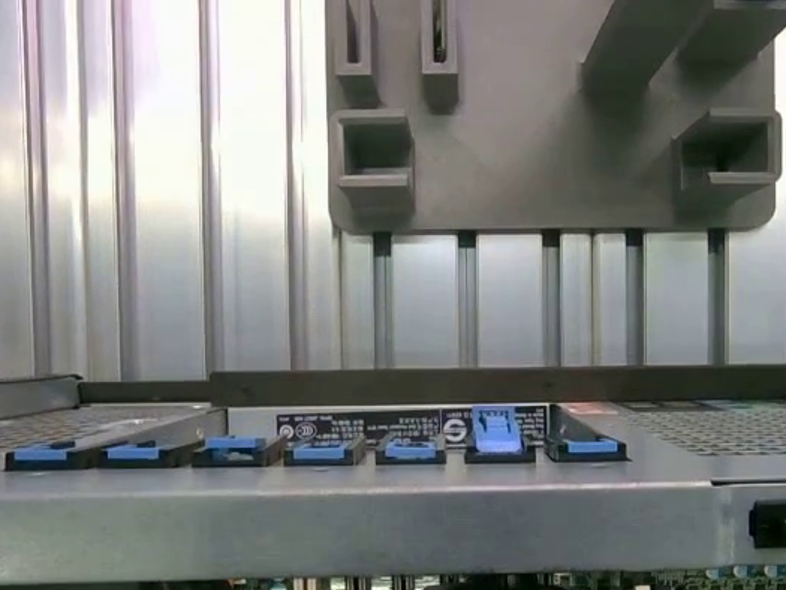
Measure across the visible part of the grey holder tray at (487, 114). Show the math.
Physical size ≈ 17.8 cm
Edge pixels: (330, 115), (777, 115)
Size in pixels = 777 - 330 = 447 px
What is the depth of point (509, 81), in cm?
27.1
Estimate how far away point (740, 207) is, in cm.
27.7
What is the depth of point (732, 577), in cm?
26.4
